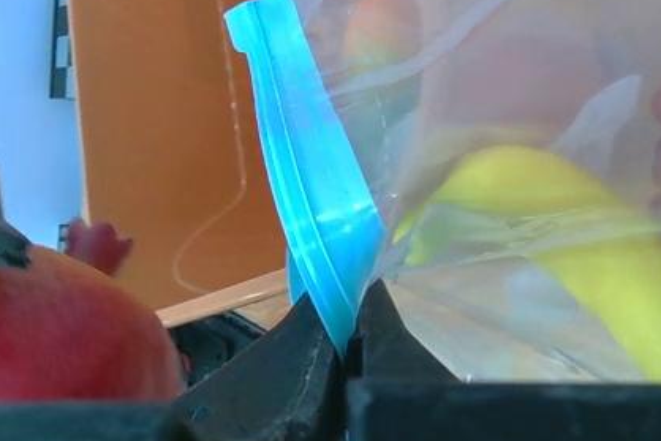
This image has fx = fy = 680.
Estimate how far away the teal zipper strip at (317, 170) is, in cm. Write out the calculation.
True span ~ 1.5 cm
Opposite edges: (271, 181), (357, 161)
Apparent span = sqrt((357 - 271)**2 + (181 - 161)**2) = 88 px
Distance = focal length * true span / apparent span = 680 * 1.5 / 88 = 11.6 cm
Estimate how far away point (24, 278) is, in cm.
12.8
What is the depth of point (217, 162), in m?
0.459
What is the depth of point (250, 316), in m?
0.567
